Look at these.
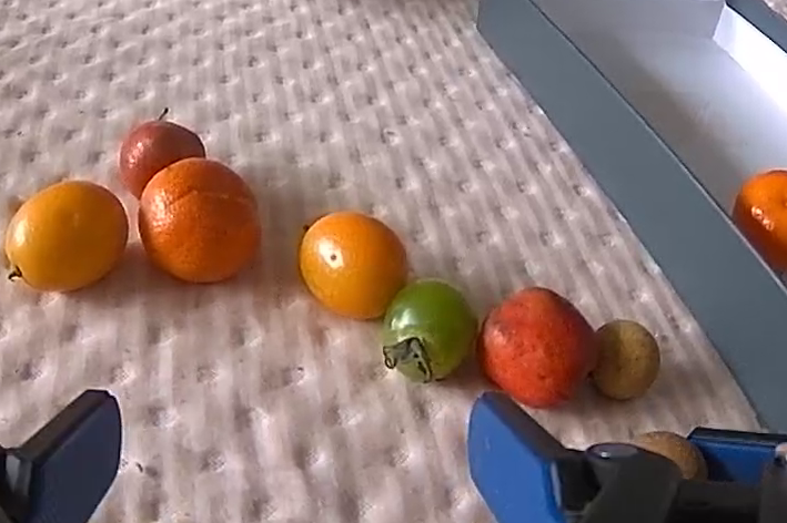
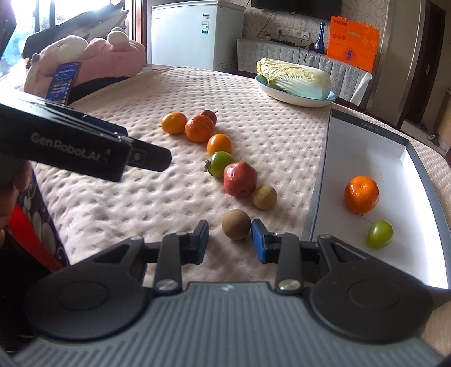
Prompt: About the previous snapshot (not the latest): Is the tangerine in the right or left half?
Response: left

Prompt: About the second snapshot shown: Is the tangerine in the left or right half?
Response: right

